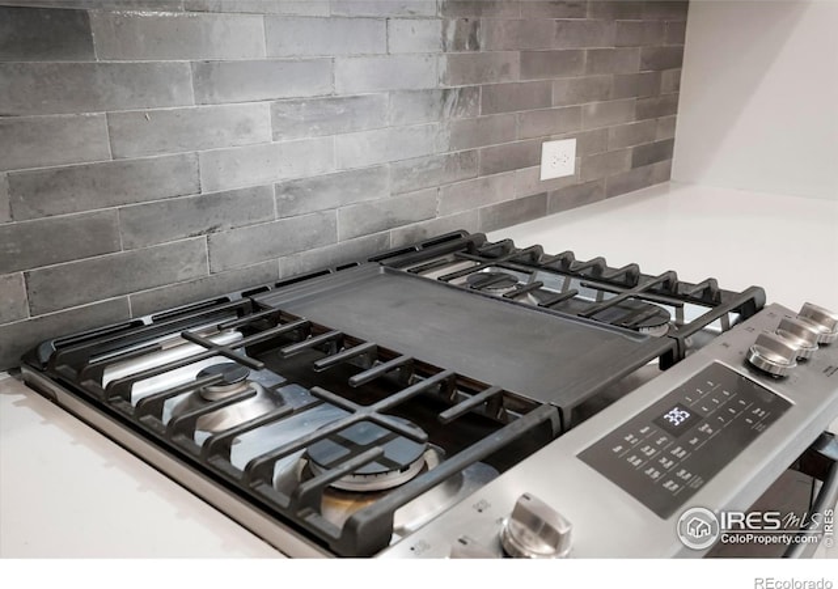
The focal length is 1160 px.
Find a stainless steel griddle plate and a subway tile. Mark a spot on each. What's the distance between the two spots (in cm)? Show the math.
Stainless steel griddle plate: at (474, 331), depth ≈ 119.3 cm
Subway tile: at (101, 185), depth ≈ 119.1 cm
Offset in the image plane ≈ 41.1 cm
Depth offset = 119.3 - 119.1 = 0.2 cm
Distance = √(offset in the image plane² + depth offset²) = √(41.1² + 0.2²) = 41.1 cm
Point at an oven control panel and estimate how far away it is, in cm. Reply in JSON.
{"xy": [686, 436], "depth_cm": 100.1}
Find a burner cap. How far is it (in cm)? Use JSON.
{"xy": [377, 470], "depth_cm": 94.9}
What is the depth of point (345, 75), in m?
1.42
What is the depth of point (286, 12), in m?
1.33
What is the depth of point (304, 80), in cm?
137.0
